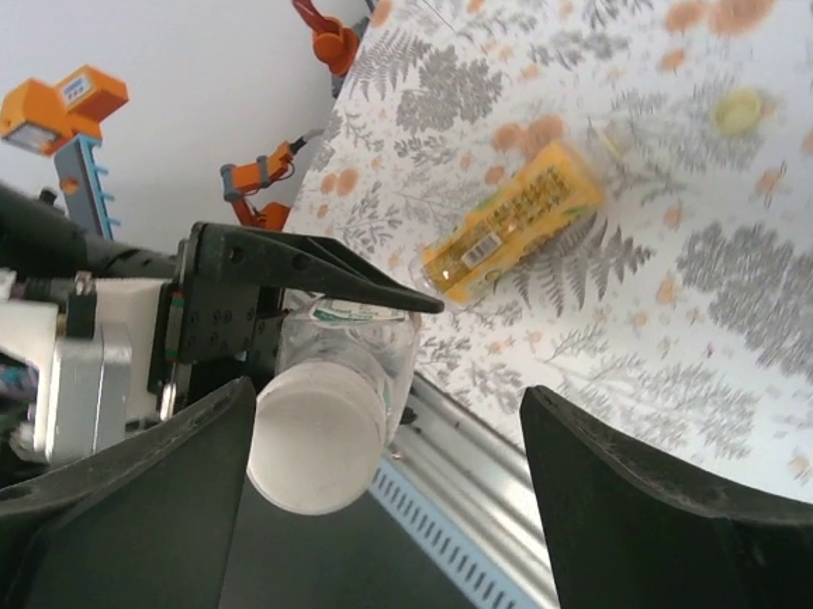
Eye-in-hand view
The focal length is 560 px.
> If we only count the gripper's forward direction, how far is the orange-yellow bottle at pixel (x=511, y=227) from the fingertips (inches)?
About 10.6 inches.
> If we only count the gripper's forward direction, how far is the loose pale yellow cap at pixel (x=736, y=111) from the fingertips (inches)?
About 11.6 inches.
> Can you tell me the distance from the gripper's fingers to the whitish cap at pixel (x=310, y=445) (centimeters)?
It measures 2.7 centimeters.
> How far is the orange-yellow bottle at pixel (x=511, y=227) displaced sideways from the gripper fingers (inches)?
3.8 inches right, more or less.
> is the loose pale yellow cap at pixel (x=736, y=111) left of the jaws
No
